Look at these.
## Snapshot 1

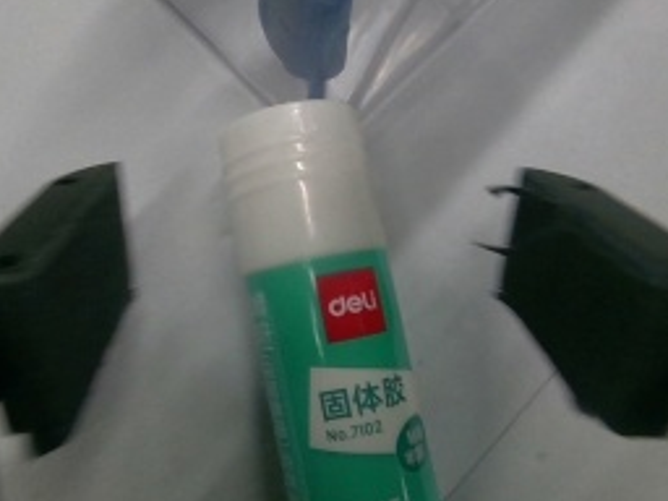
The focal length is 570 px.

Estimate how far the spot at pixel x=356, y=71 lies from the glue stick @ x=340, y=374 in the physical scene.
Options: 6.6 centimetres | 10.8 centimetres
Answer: 6.6 centimetres
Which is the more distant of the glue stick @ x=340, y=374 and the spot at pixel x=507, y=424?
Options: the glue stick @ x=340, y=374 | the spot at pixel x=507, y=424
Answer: the spot at pixel x=507, y=424
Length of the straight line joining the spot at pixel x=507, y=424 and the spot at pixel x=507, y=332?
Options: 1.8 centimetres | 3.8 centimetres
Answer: 1.8 centimetres
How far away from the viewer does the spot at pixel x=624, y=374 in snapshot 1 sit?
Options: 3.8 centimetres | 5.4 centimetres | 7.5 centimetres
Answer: 7.5 centimetres
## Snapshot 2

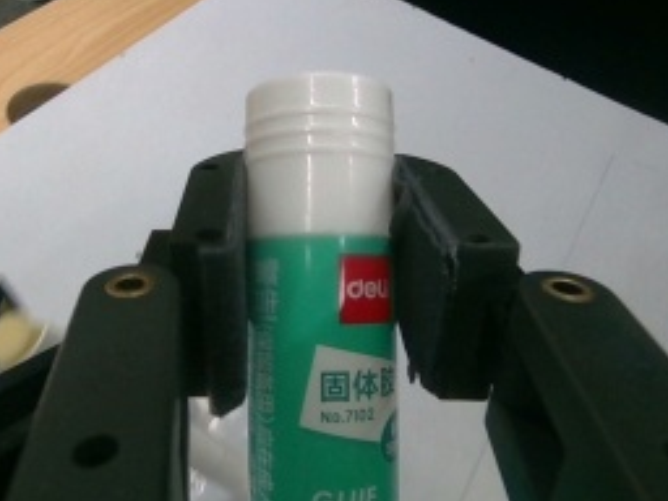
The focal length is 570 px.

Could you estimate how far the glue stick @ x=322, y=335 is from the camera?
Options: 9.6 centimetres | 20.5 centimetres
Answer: 9.6 centimetres
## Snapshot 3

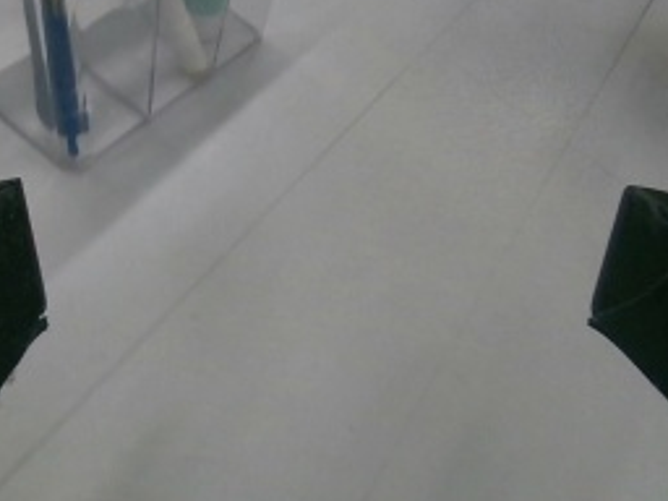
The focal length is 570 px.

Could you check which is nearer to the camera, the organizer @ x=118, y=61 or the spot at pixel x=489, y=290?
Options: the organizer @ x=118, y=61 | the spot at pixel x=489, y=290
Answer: the organizer @ x=118, y=61
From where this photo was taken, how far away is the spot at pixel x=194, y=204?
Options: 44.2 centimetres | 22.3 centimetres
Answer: 22.3 centimetres
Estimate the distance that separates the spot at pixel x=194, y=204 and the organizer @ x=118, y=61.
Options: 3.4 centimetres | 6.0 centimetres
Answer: 6.0 centimetres
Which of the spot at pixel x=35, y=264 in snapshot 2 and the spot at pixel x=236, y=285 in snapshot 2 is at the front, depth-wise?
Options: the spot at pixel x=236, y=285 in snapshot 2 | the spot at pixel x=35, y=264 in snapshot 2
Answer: the spot at pixel x=236, y=285 in snapshot 2
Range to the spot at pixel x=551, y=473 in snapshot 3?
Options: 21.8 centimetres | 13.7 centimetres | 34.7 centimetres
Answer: 21.8 centimetres
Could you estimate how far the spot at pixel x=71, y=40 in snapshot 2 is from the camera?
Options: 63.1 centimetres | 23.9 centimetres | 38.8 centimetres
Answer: 38.8 centimetres
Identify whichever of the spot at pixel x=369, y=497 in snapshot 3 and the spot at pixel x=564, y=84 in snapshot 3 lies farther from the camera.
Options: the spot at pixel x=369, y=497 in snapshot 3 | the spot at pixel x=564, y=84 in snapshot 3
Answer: the spot at pixel x=564, y=84 in snapshot 3
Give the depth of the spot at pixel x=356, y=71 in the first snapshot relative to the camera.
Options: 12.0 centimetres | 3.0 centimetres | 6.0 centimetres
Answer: 12.0 centimetres
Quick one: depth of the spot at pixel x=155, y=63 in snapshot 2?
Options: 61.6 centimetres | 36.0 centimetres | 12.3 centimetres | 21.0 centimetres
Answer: 36.0 centimetres
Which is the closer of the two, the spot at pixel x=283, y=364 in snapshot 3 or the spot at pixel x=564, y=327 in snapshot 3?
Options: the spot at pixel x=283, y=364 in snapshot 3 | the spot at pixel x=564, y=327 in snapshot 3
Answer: the spot at pixel x=283, y=364 in snapshot 3
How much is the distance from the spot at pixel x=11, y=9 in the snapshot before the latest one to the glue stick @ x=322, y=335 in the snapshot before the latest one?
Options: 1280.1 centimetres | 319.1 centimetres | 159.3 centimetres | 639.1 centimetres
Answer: 159.3 centimetres
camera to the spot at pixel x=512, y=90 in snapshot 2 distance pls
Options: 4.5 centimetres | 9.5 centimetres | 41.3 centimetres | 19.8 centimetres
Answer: 41.3 centimetres
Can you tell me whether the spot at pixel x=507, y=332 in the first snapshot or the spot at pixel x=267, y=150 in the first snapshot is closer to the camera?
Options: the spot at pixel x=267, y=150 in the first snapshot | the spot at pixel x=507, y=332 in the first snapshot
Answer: the spot at pixel x=267, y=150 in the first snapshot
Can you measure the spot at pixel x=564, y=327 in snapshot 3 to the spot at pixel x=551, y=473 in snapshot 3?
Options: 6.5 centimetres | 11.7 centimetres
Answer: 6.5 centimetres
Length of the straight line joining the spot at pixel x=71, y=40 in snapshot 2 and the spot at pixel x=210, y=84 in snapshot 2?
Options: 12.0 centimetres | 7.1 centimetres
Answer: 12.0 centimetres
